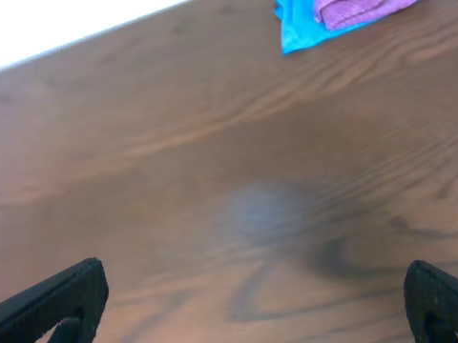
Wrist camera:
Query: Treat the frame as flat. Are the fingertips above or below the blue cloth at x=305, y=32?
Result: below
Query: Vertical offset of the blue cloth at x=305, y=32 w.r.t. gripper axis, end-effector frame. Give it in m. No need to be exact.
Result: up 0.07
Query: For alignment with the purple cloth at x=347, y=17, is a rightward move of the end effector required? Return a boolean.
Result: true
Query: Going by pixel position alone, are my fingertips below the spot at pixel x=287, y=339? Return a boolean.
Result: false
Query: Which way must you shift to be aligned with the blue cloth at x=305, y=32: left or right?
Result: right
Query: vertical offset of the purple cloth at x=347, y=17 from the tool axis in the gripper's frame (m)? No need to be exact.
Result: up 0.09
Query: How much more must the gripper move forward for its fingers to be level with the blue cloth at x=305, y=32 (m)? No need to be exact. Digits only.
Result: 0.42
